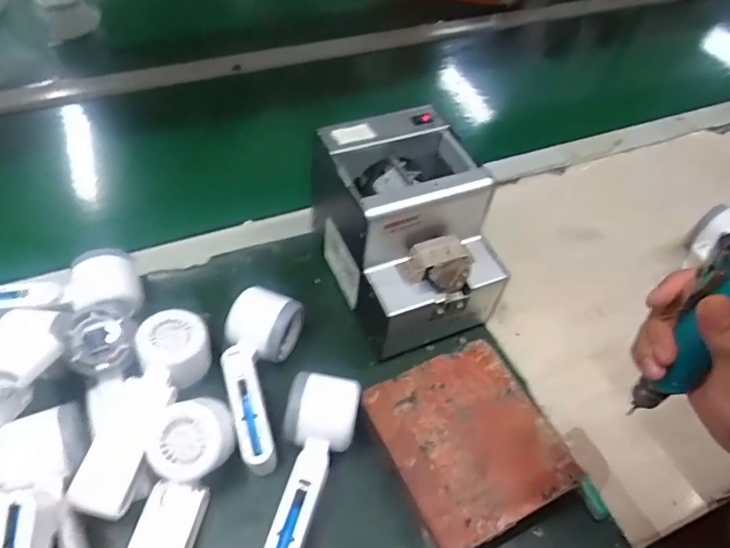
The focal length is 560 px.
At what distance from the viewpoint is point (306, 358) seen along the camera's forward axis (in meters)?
0.513

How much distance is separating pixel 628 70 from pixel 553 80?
0.741ft

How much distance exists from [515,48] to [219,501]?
3.026ft

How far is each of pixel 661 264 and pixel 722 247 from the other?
13.53 inches

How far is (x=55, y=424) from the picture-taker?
423 mm

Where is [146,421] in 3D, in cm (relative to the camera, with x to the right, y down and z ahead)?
(-16.6, 11.2, 42.2)

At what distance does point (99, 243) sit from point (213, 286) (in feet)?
1.980

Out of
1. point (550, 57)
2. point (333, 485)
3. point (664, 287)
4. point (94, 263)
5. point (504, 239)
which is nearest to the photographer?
point (664, 287)

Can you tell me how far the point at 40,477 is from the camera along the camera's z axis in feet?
1.320

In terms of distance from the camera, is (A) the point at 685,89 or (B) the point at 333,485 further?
(A) the point at 685,89

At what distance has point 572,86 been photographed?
1208mm

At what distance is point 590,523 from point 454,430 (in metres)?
0.133

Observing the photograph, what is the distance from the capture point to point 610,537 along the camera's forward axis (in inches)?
17.46

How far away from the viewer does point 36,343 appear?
1.346ft

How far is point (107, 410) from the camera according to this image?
0.452 metres

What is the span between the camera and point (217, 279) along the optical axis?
1.826ft

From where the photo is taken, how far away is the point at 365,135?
0.503 m

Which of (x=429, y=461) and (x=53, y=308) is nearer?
(x=429, y=461)

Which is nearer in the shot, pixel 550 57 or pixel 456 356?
pixel 456 356

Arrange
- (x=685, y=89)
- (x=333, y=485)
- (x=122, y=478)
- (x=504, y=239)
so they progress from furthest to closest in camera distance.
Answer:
(x=685, y=89)
(x=504, y=239)
(x=333, y=485)
(x=122, y=478)

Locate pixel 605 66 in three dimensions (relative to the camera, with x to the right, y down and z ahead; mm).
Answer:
(518, -445, 1195)

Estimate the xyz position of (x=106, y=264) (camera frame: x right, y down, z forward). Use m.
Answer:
(-0.234, -0.008, 0.503)

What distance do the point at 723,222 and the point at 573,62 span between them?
648 millimetres
